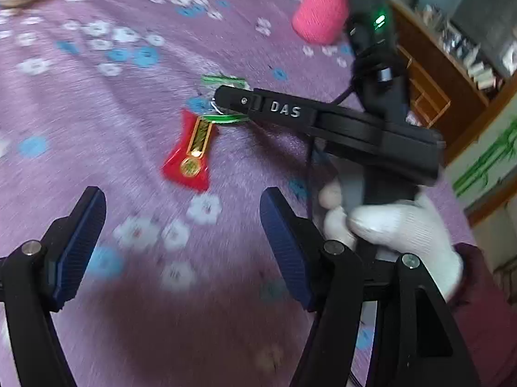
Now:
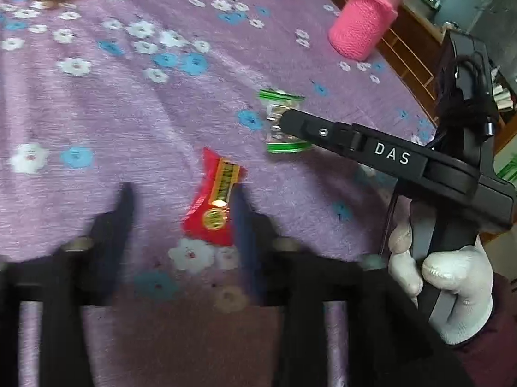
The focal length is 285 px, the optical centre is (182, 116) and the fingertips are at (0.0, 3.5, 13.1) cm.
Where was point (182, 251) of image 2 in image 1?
[127, 230]
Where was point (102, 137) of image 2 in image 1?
[56, 128]
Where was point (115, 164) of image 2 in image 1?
[67, 151]
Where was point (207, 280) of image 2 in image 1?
[152, 258]
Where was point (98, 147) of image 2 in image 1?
[53, 136]
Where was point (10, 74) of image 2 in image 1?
out of view
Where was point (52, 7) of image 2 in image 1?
[17, 14]
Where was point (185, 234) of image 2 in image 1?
[130, 214]
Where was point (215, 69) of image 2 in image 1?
[167, 60]
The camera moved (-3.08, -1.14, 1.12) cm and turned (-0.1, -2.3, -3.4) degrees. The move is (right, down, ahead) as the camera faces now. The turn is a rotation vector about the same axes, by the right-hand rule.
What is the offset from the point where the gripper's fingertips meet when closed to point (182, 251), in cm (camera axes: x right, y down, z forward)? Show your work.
Same point in image 1: (127, 230)
Lens distortion: too large to triangulate
Depth ~ 15.2 cm
Right of the camera ~ 0.0 cm
Down from the camera ~ 7.9 cm
Offset = (right, down, depth) - fingertips = (0.0, 7.9, 15.2) - (0.0, 3.5, 13.1) = (0.0, 4.4, 2.1) cm
Between the fingers? no
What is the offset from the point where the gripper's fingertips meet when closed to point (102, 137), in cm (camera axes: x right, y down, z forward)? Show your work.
Same point in image 1: (56, 128)
Lens distortion: too large to triangulate
Depth ~ 18.5 cm
Right of the camera ~ -5.4 cm
Down from the camera ~ 1.5 cm
Offset = (right, down, depth) - fingertips = (-5.4, 1.5, 18.5) - (0.0, 3.5, 13.1) = (-5.4, -2.0, 5.4) cm
Between the fingers? no
